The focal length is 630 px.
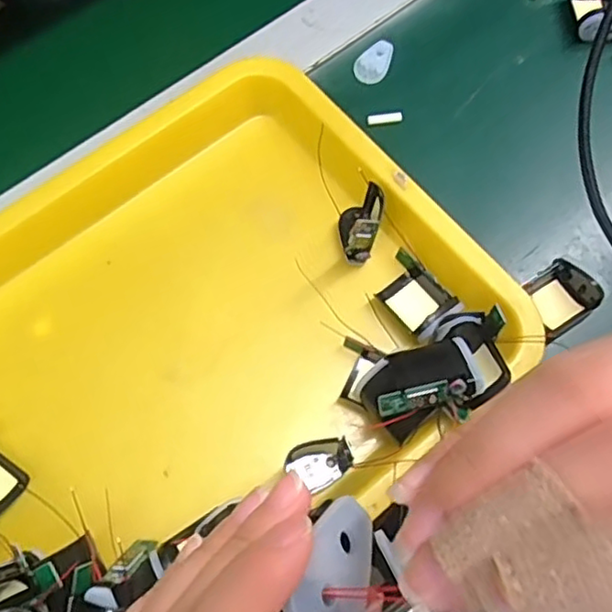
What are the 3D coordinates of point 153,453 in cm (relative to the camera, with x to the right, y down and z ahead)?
(-8.4, 8.1, 34.6)

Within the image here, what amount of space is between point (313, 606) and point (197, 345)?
0.807 feet

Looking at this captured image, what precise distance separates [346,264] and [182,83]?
0.551 feet

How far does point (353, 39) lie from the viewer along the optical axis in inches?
17.29

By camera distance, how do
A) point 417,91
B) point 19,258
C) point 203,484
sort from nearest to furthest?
point 203,484
point 19,258
point 417,91

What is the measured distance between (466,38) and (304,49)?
0.116m

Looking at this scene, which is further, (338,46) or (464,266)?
(338,46)

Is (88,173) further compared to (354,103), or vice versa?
(354,103)

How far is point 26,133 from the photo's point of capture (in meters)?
0.598

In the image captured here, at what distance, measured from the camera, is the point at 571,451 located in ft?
0.359

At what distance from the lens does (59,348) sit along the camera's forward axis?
1.199 feet

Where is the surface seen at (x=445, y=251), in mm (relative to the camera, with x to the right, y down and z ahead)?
(81, -31, 360)

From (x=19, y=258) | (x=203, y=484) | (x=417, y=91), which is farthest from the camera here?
(x=417, y=91)

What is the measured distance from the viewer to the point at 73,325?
0.370m

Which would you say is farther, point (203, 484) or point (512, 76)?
point (512, 76)

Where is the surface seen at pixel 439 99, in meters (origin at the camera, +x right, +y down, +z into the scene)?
(0.091, -0.141, 0.427)

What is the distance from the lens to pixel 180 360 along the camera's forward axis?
36.6 cm

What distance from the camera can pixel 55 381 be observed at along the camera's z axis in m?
0.359

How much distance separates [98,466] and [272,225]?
0.561ft

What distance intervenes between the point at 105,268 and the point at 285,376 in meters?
0.128

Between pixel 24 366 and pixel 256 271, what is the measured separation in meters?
0.144

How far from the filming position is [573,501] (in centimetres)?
10.4

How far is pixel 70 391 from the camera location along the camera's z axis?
358 millimetres
